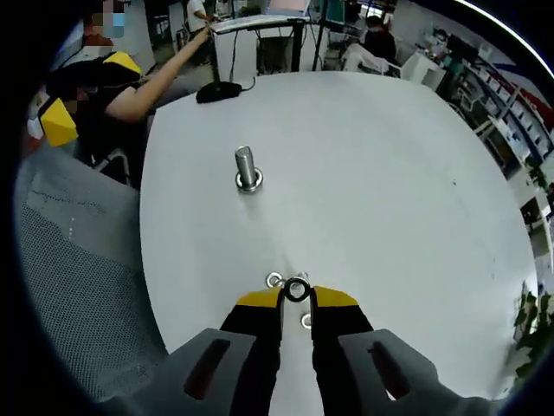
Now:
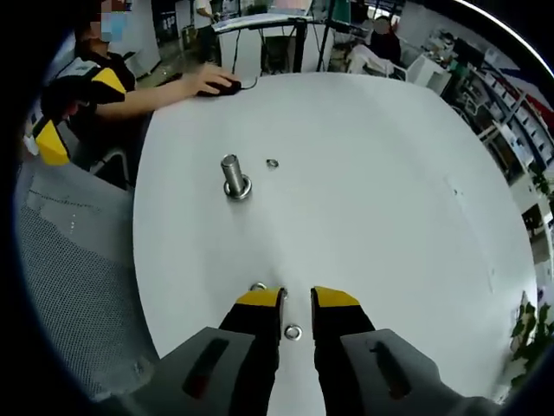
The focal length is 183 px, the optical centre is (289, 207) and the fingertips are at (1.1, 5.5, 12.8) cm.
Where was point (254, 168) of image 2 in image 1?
[262, 163]
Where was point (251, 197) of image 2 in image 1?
[262, 190]
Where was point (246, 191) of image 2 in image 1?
[257, 184]
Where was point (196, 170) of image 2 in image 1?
[205, 165]
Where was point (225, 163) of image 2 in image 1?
[239, 154]
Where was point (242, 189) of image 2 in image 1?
[254, 181]
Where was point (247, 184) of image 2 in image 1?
[258, 176]
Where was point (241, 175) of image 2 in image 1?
[253, 167]
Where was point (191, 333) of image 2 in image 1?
[192, 335]
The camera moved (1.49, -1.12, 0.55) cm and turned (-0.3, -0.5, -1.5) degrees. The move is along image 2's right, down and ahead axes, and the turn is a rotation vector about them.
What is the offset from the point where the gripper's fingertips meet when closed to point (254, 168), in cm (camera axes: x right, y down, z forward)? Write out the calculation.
In image 1: (262, 163)
Lens distortion: small
Without the rotation = (262, 163) rotated by (0.3, 0.5, 1.5) degrees = (265, 161)
Disparity in x = 265 − 254 = 11 px
Pixels from centre = 265 − 289 = -24 px
Depth = (focal length × move right − pixels from centre × move ahead) / disparity = (183 × 1.49 − (-24) × 0.55) / 11 = (272.67 − (-13.2)) / 11 = 285.87 / 11 = 26.0 cm
Right of the camera ≈ -5.0 cm
Down from the camera ≈ -5.7 cm
From the fingertips = (right, down, depth) − fingertips = (-5.0, -5.7, 26.0) − (1.1, 5.5, 12.8) = (-6.1, -11.2, 13.2) cm
Between the fingers? no
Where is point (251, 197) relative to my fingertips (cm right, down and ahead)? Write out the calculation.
In image 1: (262, 190)
Lens distortion: too large to triangulate
Depth ≈ 24.1 cm
Right of the camera = (x − centre x) × depth / focal length = (251 − 289) × 24.1 / 183 = -5.0 cm
Down from the camera = (y − centre y) × depth / focal length = (197 − 207) × 24.1 / 183 = -1.3 cm
From the fingertips = (right, down, depth) − fingertips = (-5.0, -1.3, 24.1) − (1.1, 5.5, 12.8) = (-6.1, -6.8, 11.3) cm
Between the fingers? no
